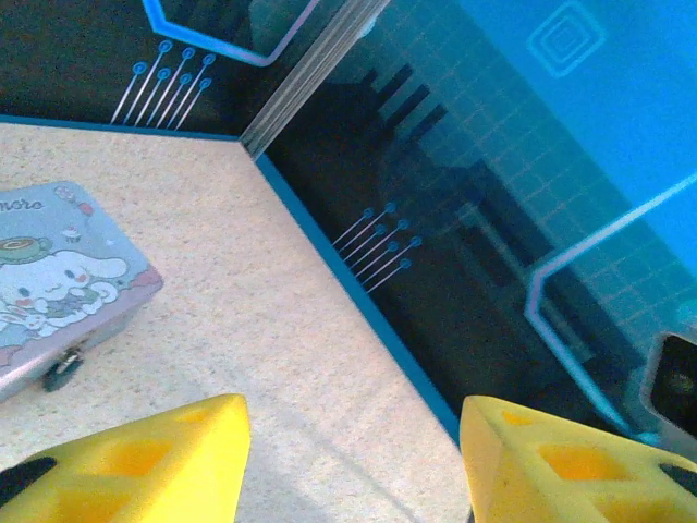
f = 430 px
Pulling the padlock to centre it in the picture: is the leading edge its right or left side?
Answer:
Right.
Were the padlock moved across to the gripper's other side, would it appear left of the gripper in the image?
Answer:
No.
